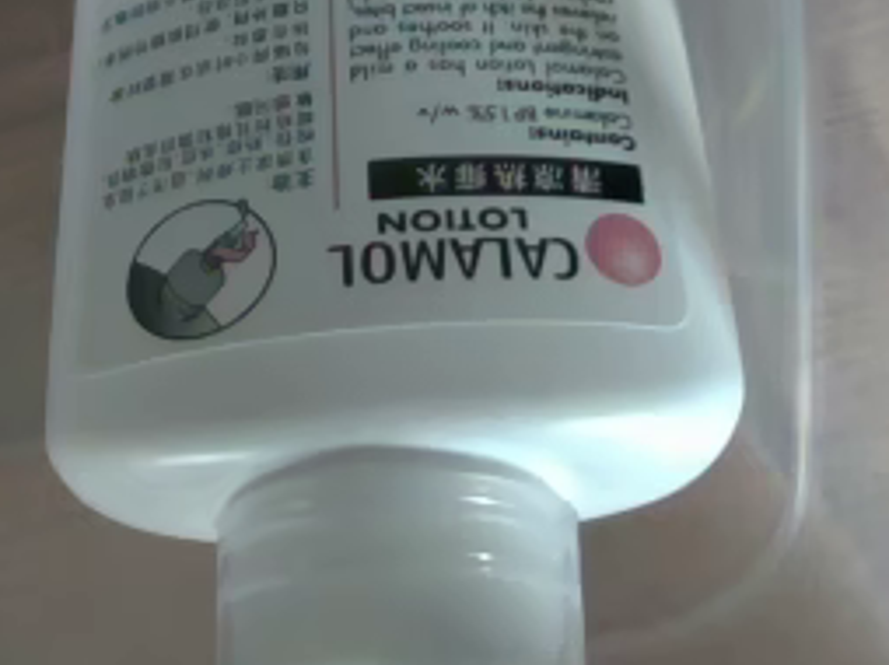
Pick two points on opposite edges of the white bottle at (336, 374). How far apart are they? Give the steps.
Actual size ~ 5.4 cm
Edges: (50, 374), (740, 374)
Apparent size = 740 - 50 = 690 px
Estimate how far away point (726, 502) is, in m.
0.21
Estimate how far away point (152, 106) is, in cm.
8.9
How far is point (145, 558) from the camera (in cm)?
20.8
